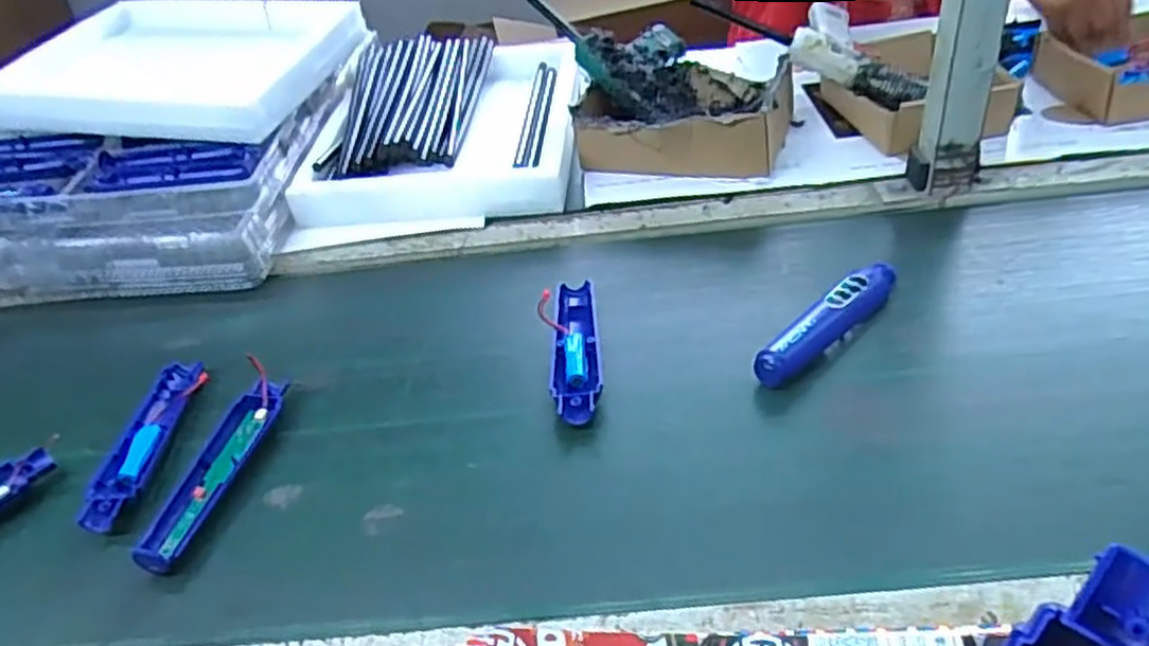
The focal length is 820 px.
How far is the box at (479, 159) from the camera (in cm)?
97.8
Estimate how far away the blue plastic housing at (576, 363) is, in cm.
66.5
